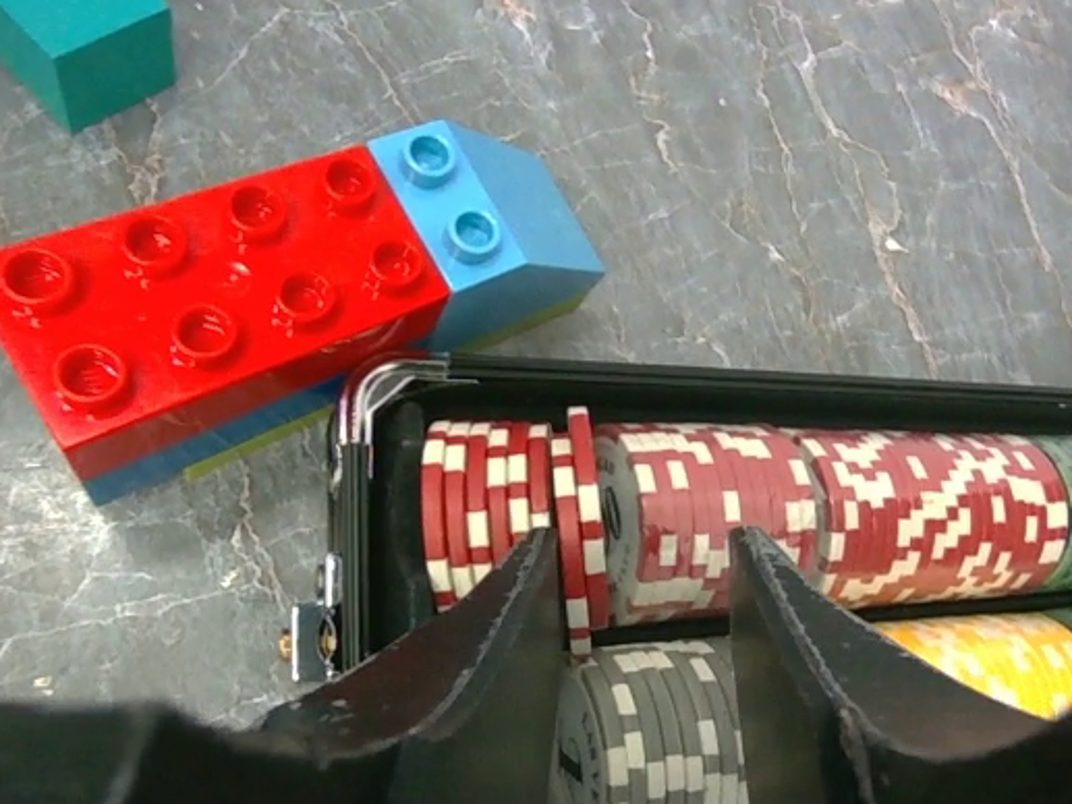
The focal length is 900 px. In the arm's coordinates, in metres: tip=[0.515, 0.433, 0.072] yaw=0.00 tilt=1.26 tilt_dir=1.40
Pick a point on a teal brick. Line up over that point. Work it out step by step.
Teal brick: pixel (52, 1)
Spot straight below the gripper: (620, 554)
Error right in the image ~ -0.106 m
Error up in the image ~ 0.098 m
Image right, in the arm's axes = (cos(yaw), sin(yaw)) = (cos(0.00), sin(0.00)) = (1.000, 0.000)
Image up, in the arm's axes = (-sin(yaw), cos(yaw)) = (0.000, 1.000)
Move = error right * image right + error up * image up = -0.106 * (1.000, 0.000) + 0.098 * (0.000, 1.000) = (-0.106, 0.098) m
Target = tip + move = (0.515, 0.433) + (-0.106, 0.098) = (0.409, 0.531) m
Length of the move = sqrt((-0.106)**2 + 0.098**2) = 0.144 m
Lined up before moving (within 0.02 m)? 0.144 >= 0.02, so no
